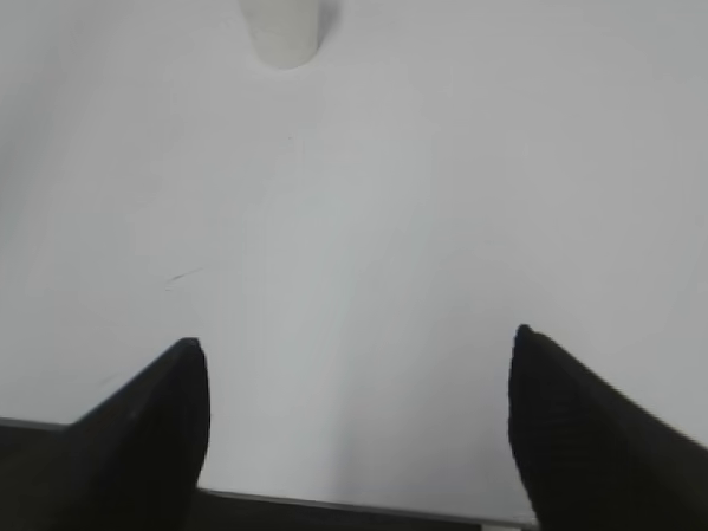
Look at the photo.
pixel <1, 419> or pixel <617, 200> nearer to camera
pixel <1, 419>
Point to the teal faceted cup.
not in the image
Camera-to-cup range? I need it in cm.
approximately 44.3 centimetres
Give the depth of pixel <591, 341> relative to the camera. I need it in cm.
approximately 34.9 centimetres
